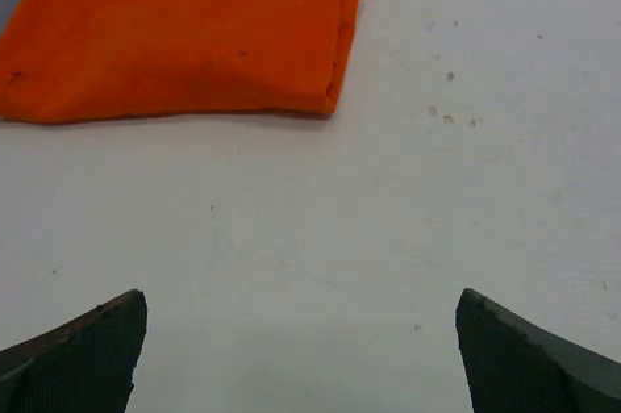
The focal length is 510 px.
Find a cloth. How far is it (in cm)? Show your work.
Position in the image: (145, 19)
Opposite edges: (8, 23), (354, 23)
Apparent size = 354 - 8 = 346 px
Real size: about 22.6 cm
Distance from the camera = focal length * real size / apparent size = 510 * 22.6 / 346 = 33.3 cm
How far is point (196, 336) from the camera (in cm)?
23.4
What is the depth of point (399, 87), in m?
0.315
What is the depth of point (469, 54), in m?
0.327
